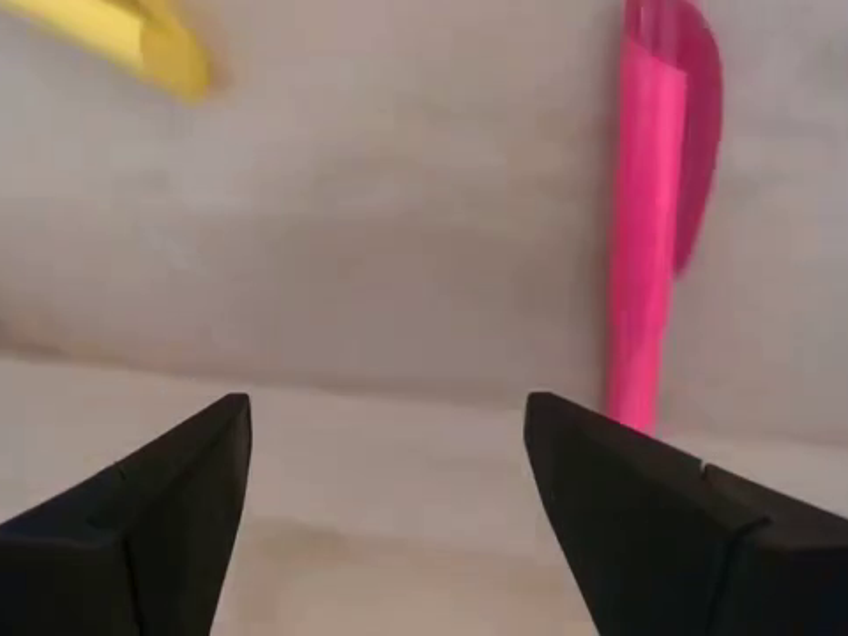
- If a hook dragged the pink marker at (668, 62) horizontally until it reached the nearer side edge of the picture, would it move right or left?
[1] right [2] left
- [1]
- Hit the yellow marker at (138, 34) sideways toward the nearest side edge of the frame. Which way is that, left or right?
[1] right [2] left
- [2]
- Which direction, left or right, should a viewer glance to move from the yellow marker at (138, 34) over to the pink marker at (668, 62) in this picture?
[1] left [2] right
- [2]
